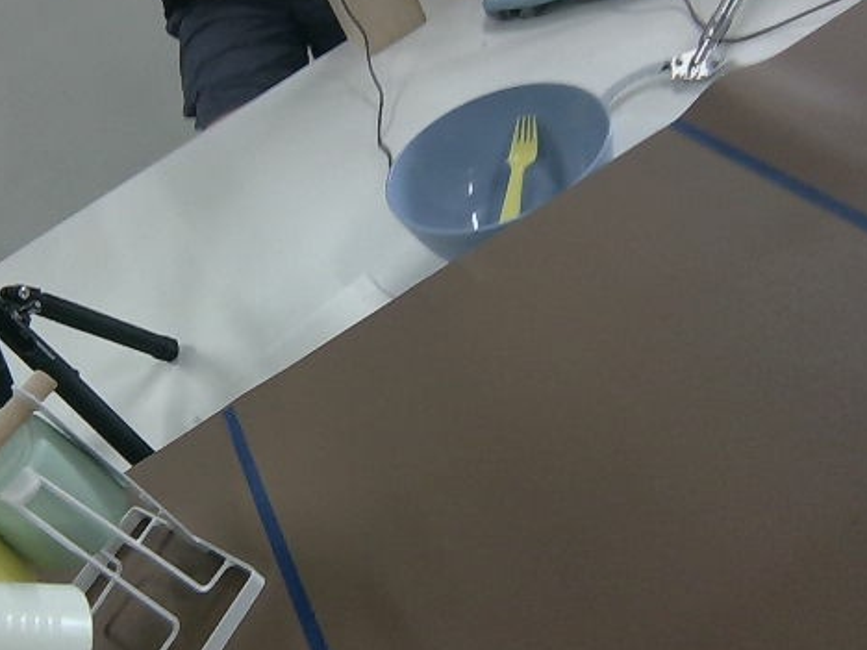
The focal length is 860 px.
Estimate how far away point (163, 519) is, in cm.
57.3
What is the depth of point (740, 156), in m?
0.581
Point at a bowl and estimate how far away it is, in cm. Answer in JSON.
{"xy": [449, 178], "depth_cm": 78.1}
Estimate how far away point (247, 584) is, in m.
0.516
